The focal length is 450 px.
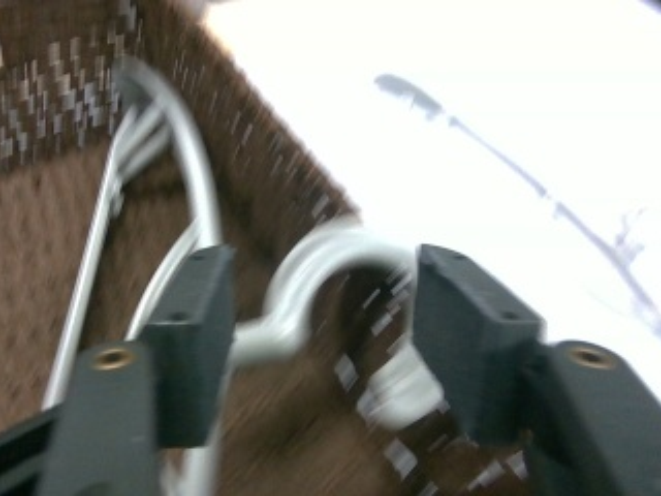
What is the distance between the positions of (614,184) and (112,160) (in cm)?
39.5

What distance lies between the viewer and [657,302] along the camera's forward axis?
1.092ft

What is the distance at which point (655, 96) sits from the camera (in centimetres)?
48.4

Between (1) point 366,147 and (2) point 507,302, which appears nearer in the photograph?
(2) point 507,302

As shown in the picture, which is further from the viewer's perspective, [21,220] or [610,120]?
[610,120]

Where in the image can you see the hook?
(321,271)

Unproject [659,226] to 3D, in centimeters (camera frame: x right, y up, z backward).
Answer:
(25.8, 1.7, -37.7)

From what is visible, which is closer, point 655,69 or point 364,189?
point 364,189

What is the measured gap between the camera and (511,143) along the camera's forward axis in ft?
1.307

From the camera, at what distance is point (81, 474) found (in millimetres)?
46

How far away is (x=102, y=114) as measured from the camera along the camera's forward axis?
0.990ft

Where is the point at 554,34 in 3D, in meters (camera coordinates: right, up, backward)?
(0.247, 0.238, -0.520)

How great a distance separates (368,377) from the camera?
0.221 m

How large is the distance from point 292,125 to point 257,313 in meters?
0.117

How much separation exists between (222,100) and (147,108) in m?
0.095

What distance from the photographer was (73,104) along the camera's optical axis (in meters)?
0.283

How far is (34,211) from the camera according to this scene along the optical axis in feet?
0.863

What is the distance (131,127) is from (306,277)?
0.653 ft
